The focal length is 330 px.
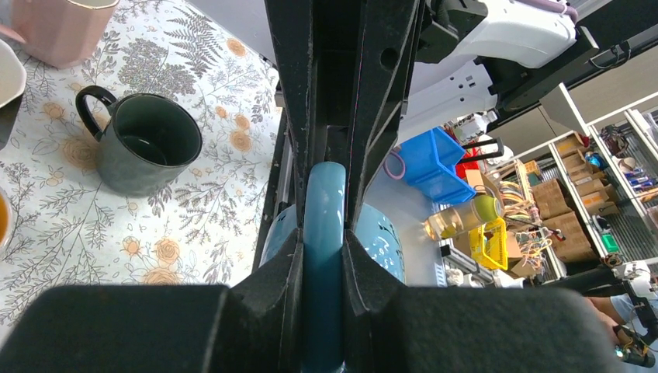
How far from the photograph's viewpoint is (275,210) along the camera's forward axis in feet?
1.766

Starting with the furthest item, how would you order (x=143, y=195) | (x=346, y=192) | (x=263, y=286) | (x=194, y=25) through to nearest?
(x=194, y=25), (x=143, y=195), (x=346, y=192), (x=263, y=286)

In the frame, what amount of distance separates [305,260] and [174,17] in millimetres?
598

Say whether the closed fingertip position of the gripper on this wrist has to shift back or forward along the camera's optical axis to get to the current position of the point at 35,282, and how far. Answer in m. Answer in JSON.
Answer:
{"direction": "forward", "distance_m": 0.147}

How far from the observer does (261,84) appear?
0.644 metres

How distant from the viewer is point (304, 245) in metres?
0.119

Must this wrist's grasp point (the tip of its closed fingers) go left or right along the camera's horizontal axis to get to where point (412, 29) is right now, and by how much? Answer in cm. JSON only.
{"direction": "right", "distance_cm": 4.1}

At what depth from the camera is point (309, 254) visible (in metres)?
0.119

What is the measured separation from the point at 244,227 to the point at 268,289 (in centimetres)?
41.6

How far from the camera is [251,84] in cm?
62.3

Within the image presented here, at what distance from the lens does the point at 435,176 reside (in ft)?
2.832

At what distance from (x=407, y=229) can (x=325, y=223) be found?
27.91 inches

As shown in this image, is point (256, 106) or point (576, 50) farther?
point (256, 106)

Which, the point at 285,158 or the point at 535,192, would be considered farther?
the point at 535,192

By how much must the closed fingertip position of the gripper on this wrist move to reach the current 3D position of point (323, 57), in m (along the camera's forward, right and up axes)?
(0.018, -0.002, 0.085)

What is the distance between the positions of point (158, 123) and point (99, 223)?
0.129 m

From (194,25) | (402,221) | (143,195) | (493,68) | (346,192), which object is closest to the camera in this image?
(346,192)

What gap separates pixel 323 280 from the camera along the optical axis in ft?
0.379

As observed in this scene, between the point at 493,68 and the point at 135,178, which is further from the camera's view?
the point at 493,68

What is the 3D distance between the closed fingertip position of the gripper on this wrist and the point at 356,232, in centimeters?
2.0

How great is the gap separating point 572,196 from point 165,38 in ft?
13.222

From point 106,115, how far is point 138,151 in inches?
2.30

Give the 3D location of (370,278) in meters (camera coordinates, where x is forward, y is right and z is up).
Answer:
(0.087, 0.010, -0.023)

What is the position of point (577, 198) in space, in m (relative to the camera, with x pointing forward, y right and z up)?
(3.382, 2.532, -0.086)

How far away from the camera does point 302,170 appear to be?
0.147 metres

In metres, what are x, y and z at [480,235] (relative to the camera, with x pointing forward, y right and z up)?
(2.574, 1.163, -0.354)

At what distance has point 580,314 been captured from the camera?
32mm
